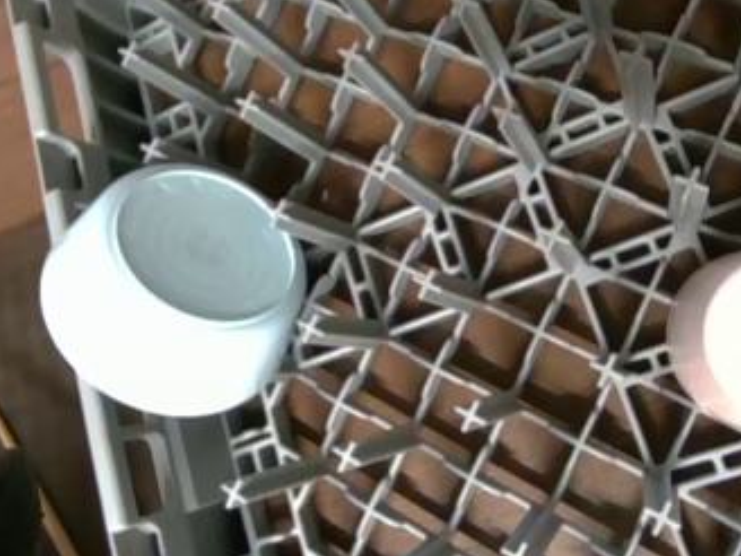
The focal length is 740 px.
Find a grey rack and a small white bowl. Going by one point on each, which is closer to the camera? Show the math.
Grey rack: at (572, 64), depth ≈ 37.1 cm
Small white bowl: at (170, 288), depth ≈ 29.4 cm
Depths: 29.4 < 37.1
Closer to the camera: small white bowl
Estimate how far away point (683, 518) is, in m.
0.33
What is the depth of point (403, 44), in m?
0.40
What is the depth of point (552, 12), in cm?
37.2
